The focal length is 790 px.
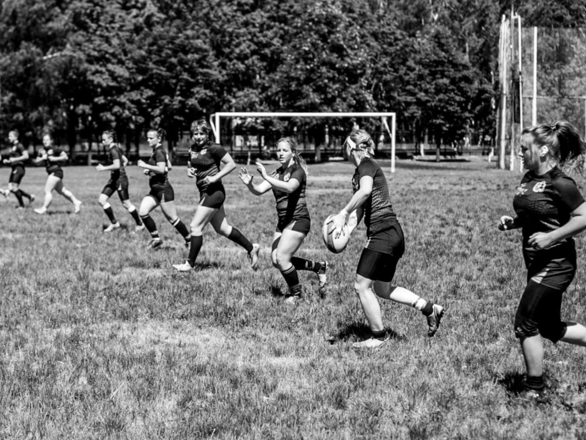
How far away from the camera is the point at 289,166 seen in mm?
8445

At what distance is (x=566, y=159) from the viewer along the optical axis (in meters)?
5.14

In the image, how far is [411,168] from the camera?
42420 mm

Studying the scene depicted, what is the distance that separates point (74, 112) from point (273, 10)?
52.5ft

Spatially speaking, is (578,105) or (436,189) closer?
(436,189)

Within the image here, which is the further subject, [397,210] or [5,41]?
[5,41]

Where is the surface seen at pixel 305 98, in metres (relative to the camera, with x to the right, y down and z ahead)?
(0.77, -7.49, 48.78)

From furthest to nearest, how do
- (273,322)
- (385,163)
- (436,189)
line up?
(385,163) > (436,189) > (273,322)

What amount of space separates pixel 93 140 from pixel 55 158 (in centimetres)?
4655

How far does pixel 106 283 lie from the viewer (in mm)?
9647

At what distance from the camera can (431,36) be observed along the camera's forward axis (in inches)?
2279

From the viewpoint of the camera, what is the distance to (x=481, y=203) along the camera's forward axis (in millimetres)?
18097

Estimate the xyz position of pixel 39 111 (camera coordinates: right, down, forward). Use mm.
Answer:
(-16520, -7081, 51452)

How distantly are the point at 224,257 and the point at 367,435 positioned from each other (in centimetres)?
719

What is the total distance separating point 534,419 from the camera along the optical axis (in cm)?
483

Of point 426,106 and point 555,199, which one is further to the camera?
point 426,106

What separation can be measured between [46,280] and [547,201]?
6886mm

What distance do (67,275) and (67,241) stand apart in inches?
142

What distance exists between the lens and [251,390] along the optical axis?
549 centimetres

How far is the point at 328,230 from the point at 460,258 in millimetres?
4581

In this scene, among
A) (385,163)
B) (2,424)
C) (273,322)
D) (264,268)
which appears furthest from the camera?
(385,163)

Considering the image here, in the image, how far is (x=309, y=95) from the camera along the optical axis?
4853 centimetres

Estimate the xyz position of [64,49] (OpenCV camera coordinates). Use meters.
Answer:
(-14.99, -11.17, 51.92)
